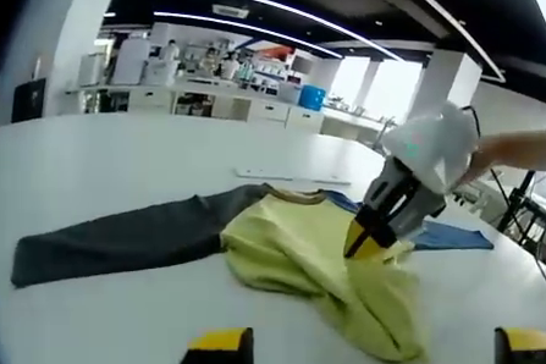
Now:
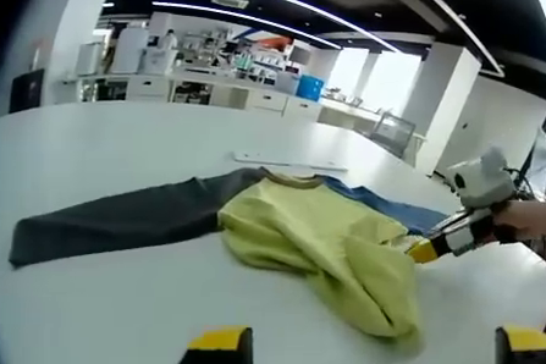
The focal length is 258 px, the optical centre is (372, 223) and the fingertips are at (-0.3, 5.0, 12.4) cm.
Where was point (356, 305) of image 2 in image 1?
[361, 328]
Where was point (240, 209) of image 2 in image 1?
[242, 229]
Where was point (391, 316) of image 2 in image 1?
[397, 339]
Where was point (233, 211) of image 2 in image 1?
[236, 232]
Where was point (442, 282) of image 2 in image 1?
[448, 300]
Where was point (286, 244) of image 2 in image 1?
[290, 266]
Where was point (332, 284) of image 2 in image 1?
[337, 307]
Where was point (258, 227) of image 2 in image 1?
[261, 248]
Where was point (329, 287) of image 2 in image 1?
[334, 310]
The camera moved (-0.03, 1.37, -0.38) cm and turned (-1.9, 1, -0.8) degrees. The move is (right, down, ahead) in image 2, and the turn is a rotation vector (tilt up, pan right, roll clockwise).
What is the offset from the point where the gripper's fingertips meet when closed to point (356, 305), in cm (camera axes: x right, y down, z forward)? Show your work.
Same point in image 1: (361, 328)
Lens distortion: too large to triangulate
Estimated depth ≈ 24.0 cm
Right of the camera ≈ -1.6 cm
Down from the camera ≈ 8.0 cm
From the fingertips = (right, down, depth) − fingertips = (-1.6, 8.0, 24.0) − (-0.3, 5.0, 12.4) = (-1.3, 3.0, 11.6) cm
Is that point where the fingertips would close? no
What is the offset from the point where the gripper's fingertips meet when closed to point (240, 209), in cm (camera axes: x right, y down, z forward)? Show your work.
Same point in image 1: (242, 229)
Lens distortion: too large to triangulate
Estimated depth ≈ 31.5 cm
Right of the camera ≈ -17.9 cm
Down from the camera ≈ -1.9 cm
From the fingertips = (right, down, depth) − fingertips = (-17.9, -1.9, 31.5) − (-0.3, 5.0, 12.4) = (-17.6, -6.9, 19.1) cm
Is that point where the fingertips would close? no
